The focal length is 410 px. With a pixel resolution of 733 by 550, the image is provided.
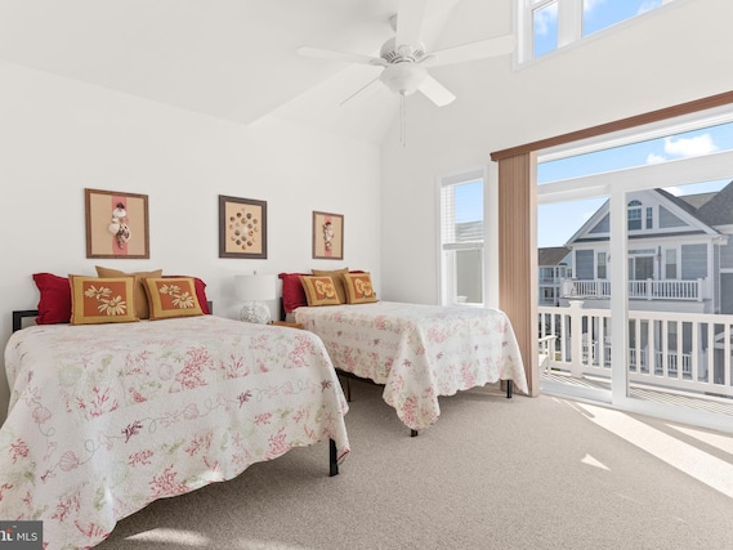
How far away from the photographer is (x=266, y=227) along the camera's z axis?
166 inches

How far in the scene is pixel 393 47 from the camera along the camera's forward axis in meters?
2.51

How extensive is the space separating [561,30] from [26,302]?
15.7 ft

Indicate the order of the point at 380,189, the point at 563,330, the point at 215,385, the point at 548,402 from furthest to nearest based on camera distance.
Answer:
the point at 380,189, the point at 563,330, the point at 548,402, the point at 215,385

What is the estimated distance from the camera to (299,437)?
2048 millimetres

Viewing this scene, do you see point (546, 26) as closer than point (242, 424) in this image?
No

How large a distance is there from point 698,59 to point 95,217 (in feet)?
14.8

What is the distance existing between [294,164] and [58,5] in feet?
7.61

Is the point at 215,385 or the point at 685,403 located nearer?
the point at 215,385

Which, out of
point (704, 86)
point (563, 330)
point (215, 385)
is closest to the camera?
point (215, 385)

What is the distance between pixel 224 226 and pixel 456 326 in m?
2.37

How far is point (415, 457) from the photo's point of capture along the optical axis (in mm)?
2391

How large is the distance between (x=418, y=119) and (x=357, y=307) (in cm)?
237

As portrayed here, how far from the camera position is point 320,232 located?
4.65 metres

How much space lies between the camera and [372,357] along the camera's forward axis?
10.1 feet

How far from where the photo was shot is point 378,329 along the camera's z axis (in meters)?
3.05

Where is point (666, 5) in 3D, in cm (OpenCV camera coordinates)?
(214, -192, 290)

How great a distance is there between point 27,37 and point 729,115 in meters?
4.72

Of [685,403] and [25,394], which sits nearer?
[25,394]

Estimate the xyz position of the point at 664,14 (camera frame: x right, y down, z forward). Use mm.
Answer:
(2138, -1871, 2922)

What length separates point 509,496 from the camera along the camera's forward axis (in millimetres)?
1960

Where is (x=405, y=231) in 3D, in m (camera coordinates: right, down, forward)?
(0.47, -0.53, 4.93)

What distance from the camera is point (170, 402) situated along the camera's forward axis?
5.47ft
